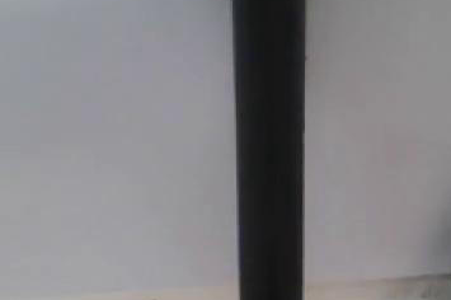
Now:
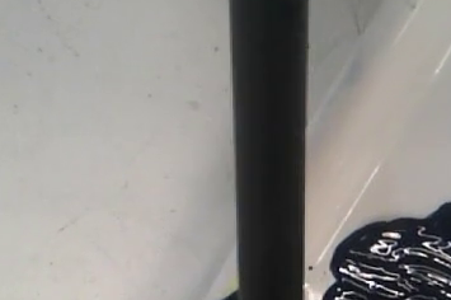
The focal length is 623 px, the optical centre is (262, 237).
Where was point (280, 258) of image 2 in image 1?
moved
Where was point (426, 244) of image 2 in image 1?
out of view
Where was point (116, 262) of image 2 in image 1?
out of view
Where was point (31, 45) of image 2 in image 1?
out of view
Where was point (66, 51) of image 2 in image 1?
out of view
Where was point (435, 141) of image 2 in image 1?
out of view
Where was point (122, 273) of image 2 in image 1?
out of view
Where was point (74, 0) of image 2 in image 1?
out of view
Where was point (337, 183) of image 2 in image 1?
out of view
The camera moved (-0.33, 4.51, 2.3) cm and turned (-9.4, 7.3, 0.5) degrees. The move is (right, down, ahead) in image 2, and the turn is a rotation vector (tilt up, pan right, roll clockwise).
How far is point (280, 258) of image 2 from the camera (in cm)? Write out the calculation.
Same point in image 1: it moved, so can't triangulate
Estimated depth ~ 9.8 cm
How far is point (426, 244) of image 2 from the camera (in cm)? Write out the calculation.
Same point in image 1: out of view, so can't triangulate
Estimated depth ~ 14.8 cm
